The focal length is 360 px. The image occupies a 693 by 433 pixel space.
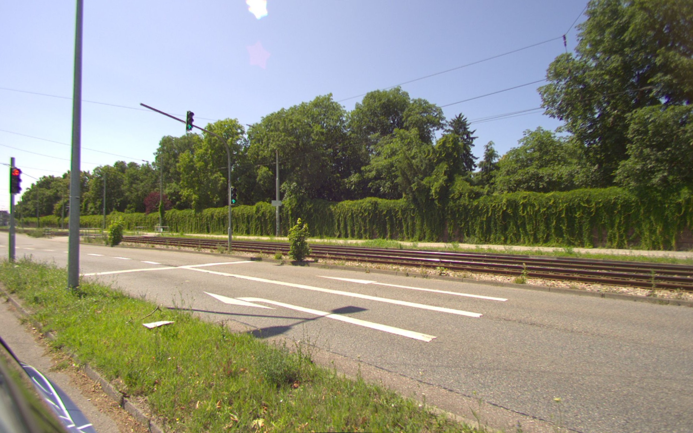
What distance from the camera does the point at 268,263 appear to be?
14427 millimetres

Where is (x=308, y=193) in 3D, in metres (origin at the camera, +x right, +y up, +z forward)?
(-2.97, 1.88, 32.67)

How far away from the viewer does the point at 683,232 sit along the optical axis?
16117mm

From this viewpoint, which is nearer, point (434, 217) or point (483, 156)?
point (434, 217)

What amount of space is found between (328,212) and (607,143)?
19.5 m

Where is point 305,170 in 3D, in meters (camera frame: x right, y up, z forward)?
(-3.07, 3.82, 31.19)

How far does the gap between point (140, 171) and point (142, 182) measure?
26.7ft

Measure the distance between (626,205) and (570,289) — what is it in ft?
42.5

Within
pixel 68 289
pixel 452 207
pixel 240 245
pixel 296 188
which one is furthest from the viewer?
pixel 296 188

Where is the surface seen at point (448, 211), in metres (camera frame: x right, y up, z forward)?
(6.80, 0.21, 22.85)

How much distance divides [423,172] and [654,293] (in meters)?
18.1

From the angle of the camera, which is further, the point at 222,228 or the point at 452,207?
the point at 222,228

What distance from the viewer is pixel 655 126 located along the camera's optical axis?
16.1 meters

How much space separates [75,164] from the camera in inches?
269

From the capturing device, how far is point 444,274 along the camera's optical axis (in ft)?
33.1

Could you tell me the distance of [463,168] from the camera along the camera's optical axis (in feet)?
77.7

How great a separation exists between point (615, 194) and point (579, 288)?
13.1 metres

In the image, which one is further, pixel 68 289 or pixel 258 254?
pixel 258 254

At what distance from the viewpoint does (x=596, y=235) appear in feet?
59.5

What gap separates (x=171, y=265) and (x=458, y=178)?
1738 cm

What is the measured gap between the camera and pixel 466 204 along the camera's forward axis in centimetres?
2210

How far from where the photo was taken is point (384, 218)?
2621cm

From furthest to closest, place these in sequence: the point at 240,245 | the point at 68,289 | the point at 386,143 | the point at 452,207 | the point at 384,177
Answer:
the point at 386,143 → the point at 384,177 → the point at 240,245 → the point at 452,207 → the point at 68,289
